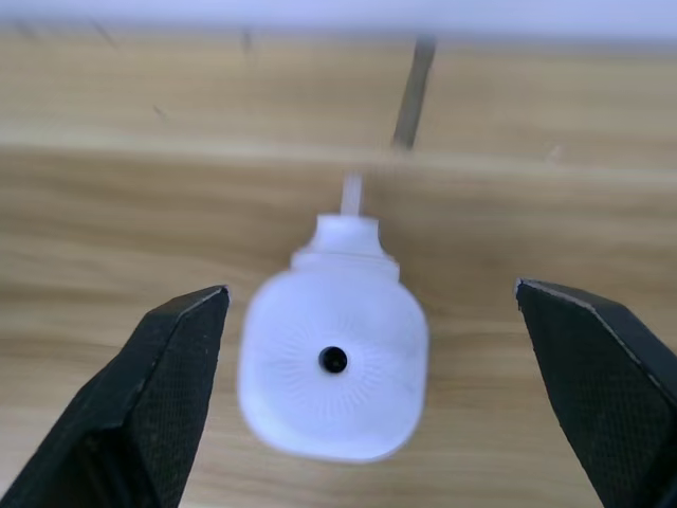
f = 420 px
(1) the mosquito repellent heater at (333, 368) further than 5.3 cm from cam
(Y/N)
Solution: Y
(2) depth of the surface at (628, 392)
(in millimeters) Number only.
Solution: 64
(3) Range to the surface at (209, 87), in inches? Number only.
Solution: 7.0
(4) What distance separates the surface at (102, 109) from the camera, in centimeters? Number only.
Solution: 18.0
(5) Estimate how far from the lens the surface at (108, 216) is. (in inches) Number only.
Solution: 6.8
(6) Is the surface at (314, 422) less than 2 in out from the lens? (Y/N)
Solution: N
